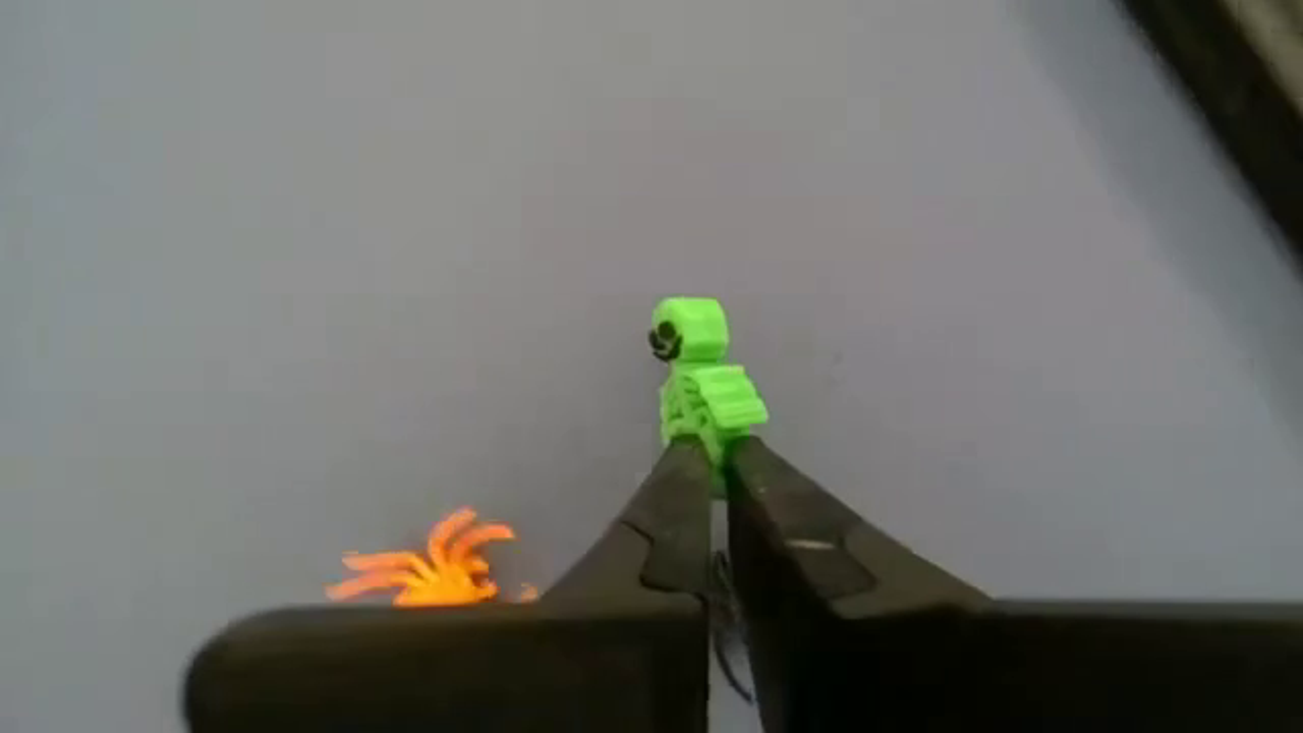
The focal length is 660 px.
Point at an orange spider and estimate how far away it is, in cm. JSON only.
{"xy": [440, 583], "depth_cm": 12.1}
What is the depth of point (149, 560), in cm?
12.3
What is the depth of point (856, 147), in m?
0.148
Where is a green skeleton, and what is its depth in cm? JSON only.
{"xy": [713, 406], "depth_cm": 10.4}
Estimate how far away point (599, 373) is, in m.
0.134
